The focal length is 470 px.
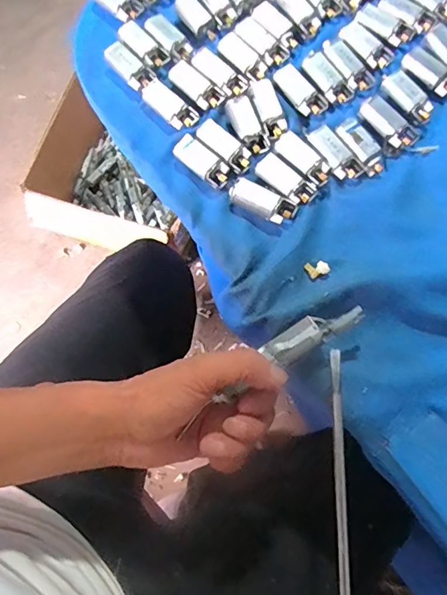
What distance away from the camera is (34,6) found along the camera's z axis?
1.22 metres

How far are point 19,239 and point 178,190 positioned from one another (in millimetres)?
804

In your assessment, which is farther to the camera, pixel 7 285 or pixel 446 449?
pixel 7 285

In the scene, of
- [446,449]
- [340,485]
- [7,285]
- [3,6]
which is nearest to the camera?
[340,485]

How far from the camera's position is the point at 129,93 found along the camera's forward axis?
1.219 feet

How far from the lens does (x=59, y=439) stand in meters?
0.29

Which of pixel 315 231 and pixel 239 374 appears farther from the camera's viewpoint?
pixel 315 231

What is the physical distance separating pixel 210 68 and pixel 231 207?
0.379 feet

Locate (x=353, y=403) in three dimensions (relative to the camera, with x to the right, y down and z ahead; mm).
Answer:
(87, 71, 312)

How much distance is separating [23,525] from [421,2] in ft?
1.73

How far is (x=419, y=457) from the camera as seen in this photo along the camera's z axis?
0.30 meters

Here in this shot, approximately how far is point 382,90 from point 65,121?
28.18 inches

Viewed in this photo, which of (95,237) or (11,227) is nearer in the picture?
(95,237)

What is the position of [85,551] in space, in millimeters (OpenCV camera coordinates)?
(-112, 207, 379)

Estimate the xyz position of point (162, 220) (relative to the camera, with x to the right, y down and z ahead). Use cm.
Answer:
(-13.1, -16.8, 100.9)

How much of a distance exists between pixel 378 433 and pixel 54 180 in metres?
0.84

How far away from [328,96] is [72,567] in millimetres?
414

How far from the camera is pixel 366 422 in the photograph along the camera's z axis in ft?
1.01

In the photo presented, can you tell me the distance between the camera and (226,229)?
346 mm

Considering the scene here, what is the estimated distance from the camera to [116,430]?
294 millimetres

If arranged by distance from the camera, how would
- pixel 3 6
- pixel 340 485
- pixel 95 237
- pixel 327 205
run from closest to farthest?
1. pixel 340 485
2. pixel 327 205
3. pixel 95 237
4. pixel 3 6

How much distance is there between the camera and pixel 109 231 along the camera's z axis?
0.85m

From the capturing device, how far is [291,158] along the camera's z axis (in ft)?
1.14
